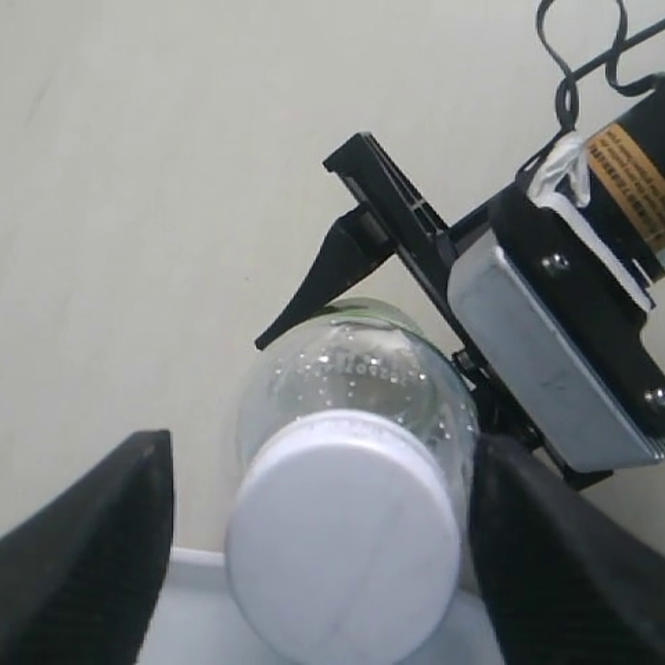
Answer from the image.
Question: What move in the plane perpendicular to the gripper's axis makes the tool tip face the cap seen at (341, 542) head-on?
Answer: right by 0.002 m and down by 0.009 m

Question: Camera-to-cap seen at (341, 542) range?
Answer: approx. 0.119 m

